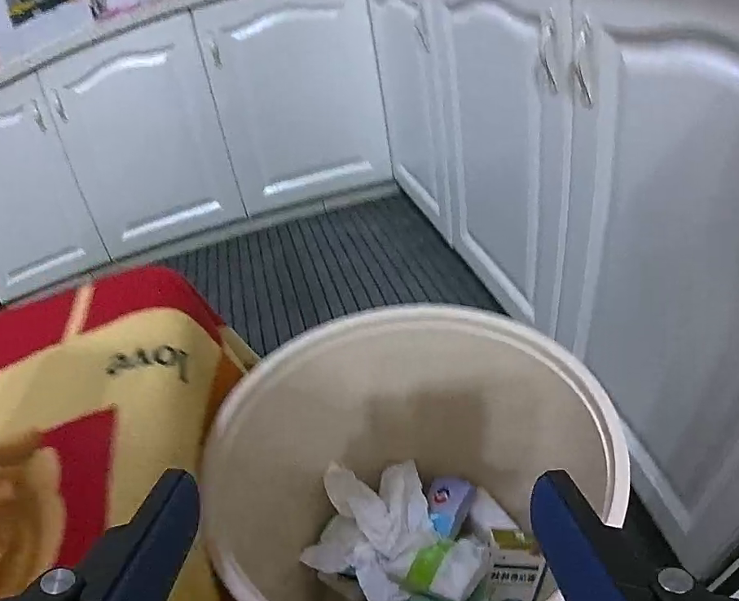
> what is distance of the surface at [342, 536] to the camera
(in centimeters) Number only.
41.7
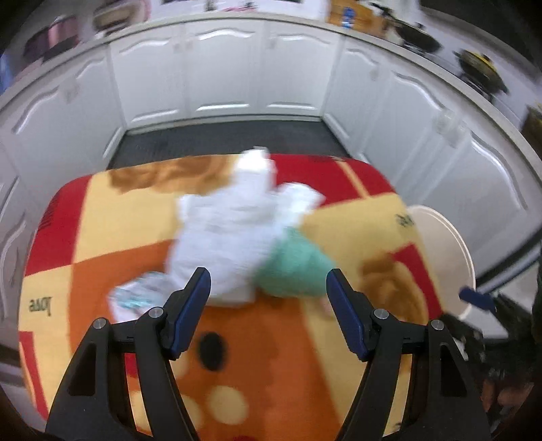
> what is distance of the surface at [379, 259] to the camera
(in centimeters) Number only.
21.2
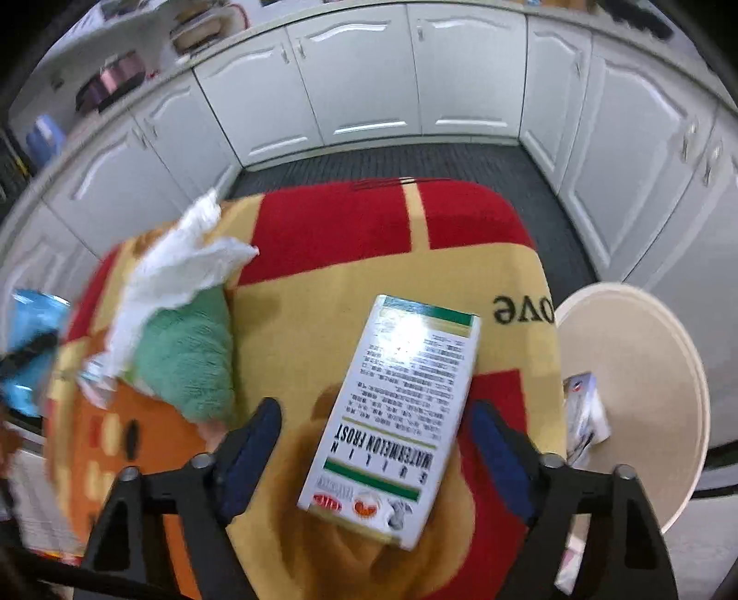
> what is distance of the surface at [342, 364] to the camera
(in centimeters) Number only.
15.2
